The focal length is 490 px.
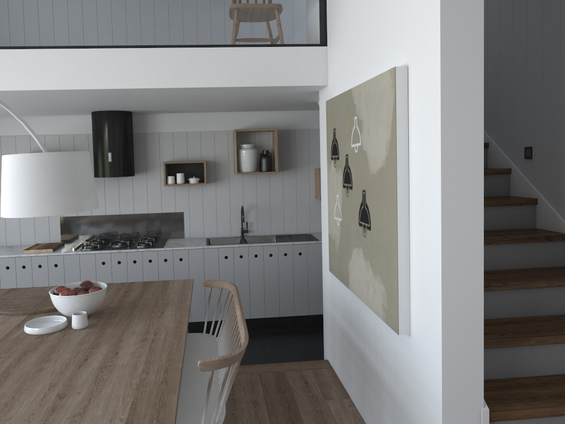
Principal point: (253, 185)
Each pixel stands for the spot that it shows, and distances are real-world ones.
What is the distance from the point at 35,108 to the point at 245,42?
2.22 metres

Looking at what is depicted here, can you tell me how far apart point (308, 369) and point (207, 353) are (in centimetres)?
113

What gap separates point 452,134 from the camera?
1895 millimetres

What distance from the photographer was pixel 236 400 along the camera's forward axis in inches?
130

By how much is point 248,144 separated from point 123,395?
365 centimetres

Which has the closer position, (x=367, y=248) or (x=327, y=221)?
(x=367, y=248)

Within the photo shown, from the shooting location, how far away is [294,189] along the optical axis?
5.57m

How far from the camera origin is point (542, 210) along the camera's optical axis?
3.08 metres

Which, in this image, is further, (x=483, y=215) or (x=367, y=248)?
(x=367, y=248)

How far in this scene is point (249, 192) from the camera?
552 centimetres

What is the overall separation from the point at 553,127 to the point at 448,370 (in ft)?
6.03

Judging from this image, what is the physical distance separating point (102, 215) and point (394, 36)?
13.1 ft

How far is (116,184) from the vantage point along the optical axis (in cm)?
538

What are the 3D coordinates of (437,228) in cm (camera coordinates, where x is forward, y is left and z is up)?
(194, -73, -17)

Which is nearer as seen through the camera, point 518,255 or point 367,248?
point 367,248

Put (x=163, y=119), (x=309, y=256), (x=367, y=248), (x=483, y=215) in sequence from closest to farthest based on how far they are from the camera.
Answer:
(x=483, y=215)
(x=367, y=248)
(x=309, y=256)
(x=163, y=119)

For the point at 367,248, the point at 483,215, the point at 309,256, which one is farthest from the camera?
the point at 309,256

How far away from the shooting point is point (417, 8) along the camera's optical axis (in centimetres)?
206

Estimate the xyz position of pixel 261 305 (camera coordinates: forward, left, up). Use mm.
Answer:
(5024, -75, -1227)

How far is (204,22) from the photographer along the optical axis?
141 inches

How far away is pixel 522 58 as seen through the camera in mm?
3255

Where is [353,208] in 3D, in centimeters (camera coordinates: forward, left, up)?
(288, -58, -14)

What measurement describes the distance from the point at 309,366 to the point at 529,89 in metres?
2.52
